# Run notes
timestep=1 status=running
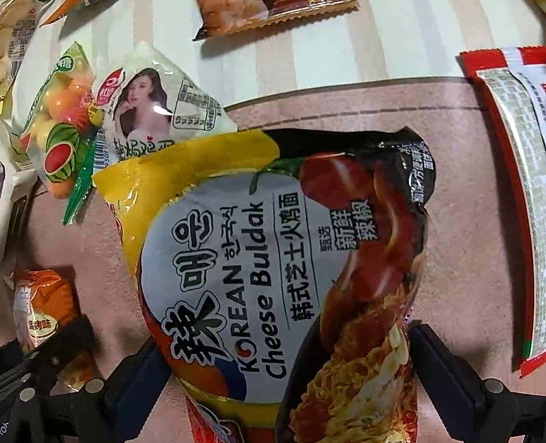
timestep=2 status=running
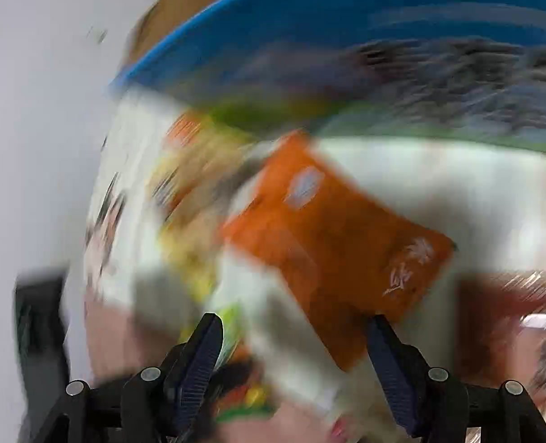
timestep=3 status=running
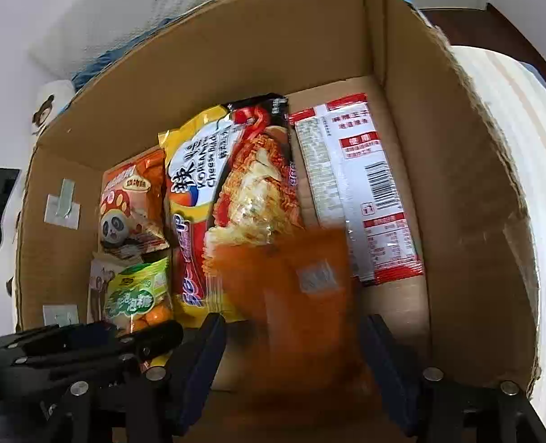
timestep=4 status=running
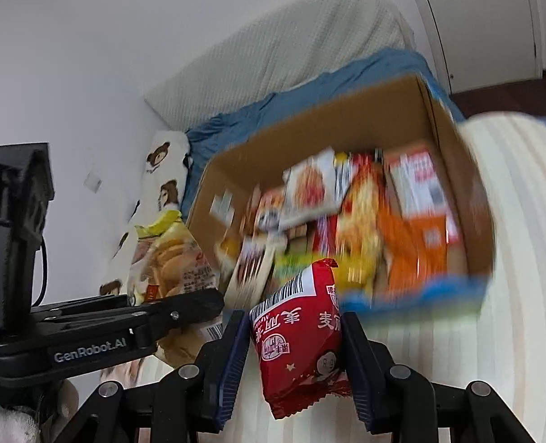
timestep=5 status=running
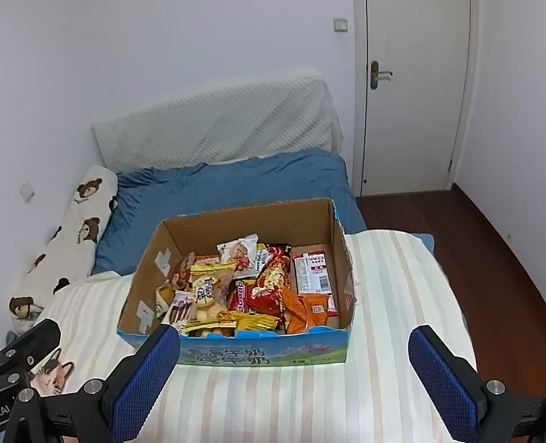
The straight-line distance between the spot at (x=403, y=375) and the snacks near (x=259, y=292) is 263 mm.
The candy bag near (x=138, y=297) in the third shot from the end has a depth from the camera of 198 mm.
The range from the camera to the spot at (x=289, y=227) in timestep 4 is 377 mm.
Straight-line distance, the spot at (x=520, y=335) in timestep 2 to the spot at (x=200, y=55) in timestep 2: 170 mm.
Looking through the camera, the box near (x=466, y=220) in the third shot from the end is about 100 mm away.
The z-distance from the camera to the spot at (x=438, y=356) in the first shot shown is 71 mm.
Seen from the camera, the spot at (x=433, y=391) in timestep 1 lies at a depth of 68 mm.
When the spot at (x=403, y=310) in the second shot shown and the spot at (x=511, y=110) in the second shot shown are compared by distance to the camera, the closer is the spot at (x=511, y=110) in the second shot shown.
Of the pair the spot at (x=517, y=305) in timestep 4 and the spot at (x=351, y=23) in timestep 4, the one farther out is the spot at (x=351, y=23) in timestep 4.
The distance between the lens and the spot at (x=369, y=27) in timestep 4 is 1210 mm.
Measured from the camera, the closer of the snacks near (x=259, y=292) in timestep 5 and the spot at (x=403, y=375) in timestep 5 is the spot at (x=403, y=375) in timestep 5.
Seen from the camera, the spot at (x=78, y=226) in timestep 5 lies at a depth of 1154 mm.
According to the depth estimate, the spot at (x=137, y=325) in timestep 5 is 415 mm from the camera.
